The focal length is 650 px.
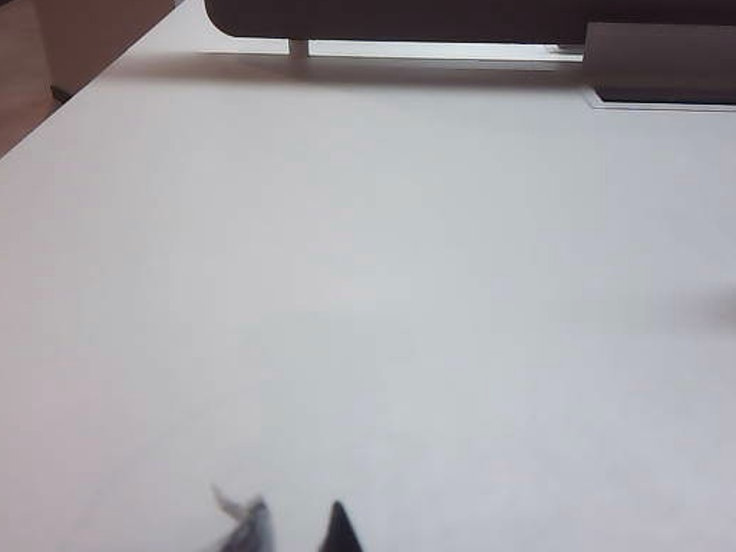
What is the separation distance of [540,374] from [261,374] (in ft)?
0.444

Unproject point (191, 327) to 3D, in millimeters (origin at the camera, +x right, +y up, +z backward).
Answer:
(-93, -27, -345)

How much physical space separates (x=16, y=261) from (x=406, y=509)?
287mm

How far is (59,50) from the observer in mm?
2205

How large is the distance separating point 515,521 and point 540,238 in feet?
0.713

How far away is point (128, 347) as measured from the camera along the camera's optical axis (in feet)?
1.086

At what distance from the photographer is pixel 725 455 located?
279 mm

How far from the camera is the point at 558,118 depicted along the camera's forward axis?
0.607 m

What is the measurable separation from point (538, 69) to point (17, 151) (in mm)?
533

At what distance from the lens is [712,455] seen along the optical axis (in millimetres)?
279

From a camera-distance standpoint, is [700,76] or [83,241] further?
[700,76]

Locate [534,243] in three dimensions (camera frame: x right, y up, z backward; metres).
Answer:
(0.108, 0.021, -0.421)

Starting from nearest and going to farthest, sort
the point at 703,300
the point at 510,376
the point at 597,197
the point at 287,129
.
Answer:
the point at 510,376 < the point at 703,300 < the point at 597,197 < the point at 287,129

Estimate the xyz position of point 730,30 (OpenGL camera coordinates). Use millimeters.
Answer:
(379, 256, -681)

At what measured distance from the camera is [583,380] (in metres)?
0.316

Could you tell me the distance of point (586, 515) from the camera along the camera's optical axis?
0.833ft

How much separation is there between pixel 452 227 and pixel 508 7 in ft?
1.253

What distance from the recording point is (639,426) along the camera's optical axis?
0.292 metres

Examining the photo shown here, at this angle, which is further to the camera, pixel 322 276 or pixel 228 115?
pixel 228 115

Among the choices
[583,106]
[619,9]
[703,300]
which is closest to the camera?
[703,300]

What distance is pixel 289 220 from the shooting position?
1.453 ft

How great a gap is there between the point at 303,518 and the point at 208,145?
1.222ft

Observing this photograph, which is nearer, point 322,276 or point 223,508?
point 223,508
